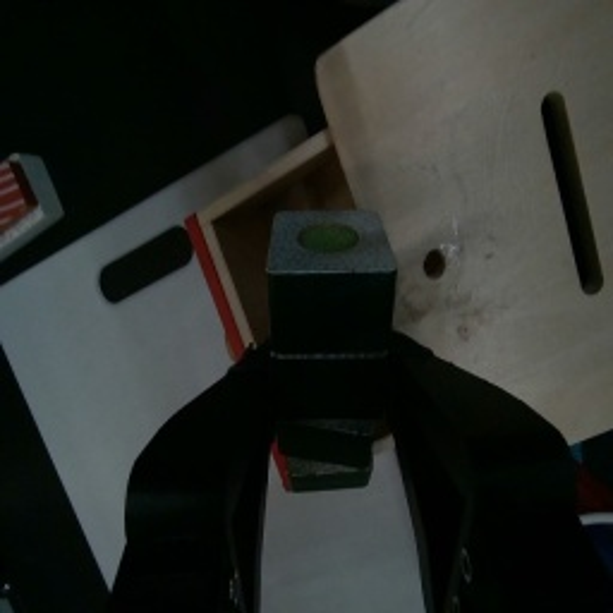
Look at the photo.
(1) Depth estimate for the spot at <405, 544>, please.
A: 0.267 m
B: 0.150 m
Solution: A
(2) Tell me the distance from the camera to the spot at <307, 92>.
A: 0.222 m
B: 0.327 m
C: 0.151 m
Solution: A
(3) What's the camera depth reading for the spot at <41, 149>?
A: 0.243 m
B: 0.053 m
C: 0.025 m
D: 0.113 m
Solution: A
